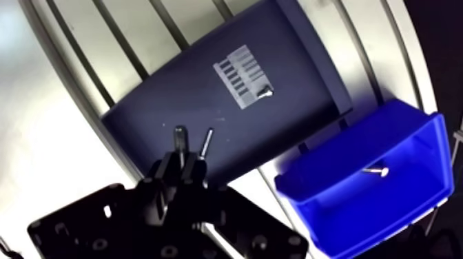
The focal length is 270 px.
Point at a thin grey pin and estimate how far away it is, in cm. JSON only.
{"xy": [205, 142], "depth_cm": 26.1}
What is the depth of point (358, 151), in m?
0.21
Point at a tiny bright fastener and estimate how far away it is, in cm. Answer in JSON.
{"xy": [265, 92], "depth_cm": 23.7}
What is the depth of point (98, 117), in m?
0.27
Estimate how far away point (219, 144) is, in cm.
26.6
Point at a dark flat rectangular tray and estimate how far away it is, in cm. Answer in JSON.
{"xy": [296, 75], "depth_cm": 23.7}
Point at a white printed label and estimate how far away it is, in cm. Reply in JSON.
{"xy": [241, 71], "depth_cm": 23.8}
